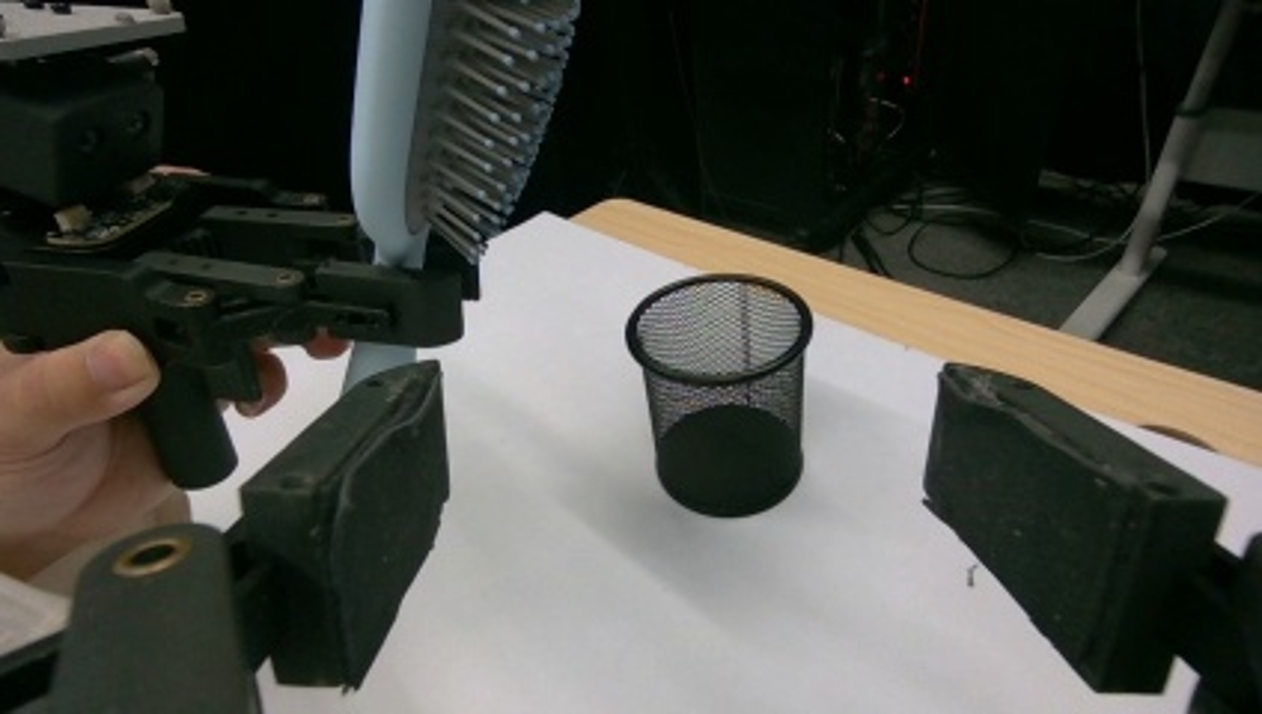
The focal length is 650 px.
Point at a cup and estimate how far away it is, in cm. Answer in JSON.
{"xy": [721, 325], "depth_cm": 36.1}
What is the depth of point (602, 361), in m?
0.464
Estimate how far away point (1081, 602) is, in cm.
6.3
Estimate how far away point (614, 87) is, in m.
1.480
